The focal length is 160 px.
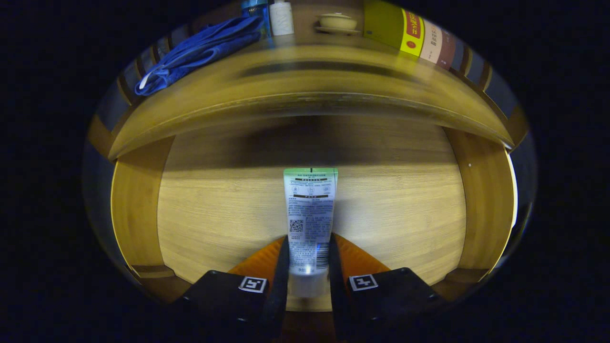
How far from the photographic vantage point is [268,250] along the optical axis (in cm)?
11.4

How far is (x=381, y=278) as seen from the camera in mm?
58

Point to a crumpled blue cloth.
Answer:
(200,47)

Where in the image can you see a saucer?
(336, 30)

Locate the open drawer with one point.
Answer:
(405, 219)

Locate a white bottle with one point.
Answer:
(281,18)

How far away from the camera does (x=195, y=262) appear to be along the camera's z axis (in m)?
0.154

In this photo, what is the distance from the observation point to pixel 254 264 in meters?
0.088

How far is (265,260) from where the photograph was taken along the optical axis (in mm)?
95

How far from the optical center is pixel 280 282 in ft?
0.226

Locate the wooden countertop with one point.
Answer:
(305,76)
